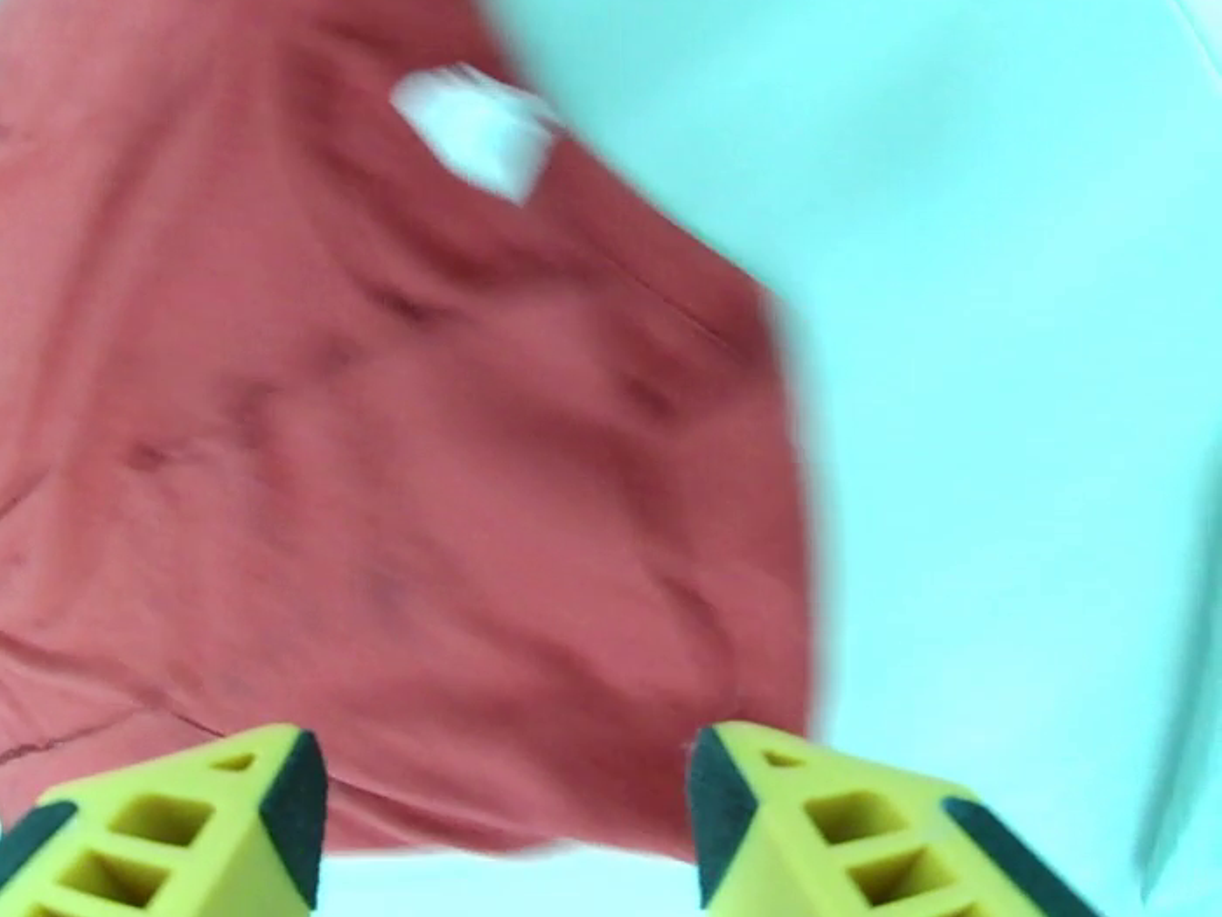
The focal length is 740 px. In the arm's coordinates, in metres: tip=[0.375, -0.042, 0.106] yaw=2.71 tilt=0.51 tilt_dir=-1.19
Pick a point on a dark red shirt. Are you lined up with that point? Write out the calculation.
Dark red shirt: pixel (351, 439)
Where the gripper would land: (678, 554)
Error right in the picture ≈ -0.094 m
Error up in the picture ≈ 0.022 m
Picture right, in the arm's axes = (cos(yaw), sin(yaw)) = (cos(2.71), sin(2.71)) = (-0.908, 0.418)
Picture up, in the arm's axes = (-sin(yaw), cos(yaw)) = (-0.418, -0.908)
Move = error right × picture right + error up × picture up = -0.094 × (-0.908, 0.418) + 0.022 × (-0.418, -0.908) = (0.076, -0.059) m
New position = tip + move = (0.375, -0.042) + (0.076, -0.059) = (0.451, -0.101) m
Distance to move = √(0.076² + (-0.059)²) = 0.096 m
Lined up (within 0.02 m)? 0.096 ≥ 0.02, so no
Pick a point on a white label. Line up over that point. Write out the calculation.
White label: pixel (473, 133)
Where the gripper would land: (678, 554)
Error right in the picture ≈ -0.054 m
Error up in the picture ≈ 0.105 m
Picture right, in the arm's axes = (cos(yaw), sin(yaw)) = (cos(2.71), sin(2.71)) = (-0.908, 0.418)
Picture up, in the arm's axes = (-sin(yaw), cos(yaw)) = (-0.418, -0.908)
Move = error right × picture right + error up × picture up = -0.054 × (-0.908, 0.418) + 0.105 × (-0.418, -0.908) = (0.005, -0.118) m
New position = tip + move = (0.375, -0.042) + (0.005, -0.118) = (0.380, -0.160) m
Distance to move = √(0.005² + (-0.118)²) = 0.118 m
Lined up already (within 0.02 m)? 0.118 ≥ 0.02, so no
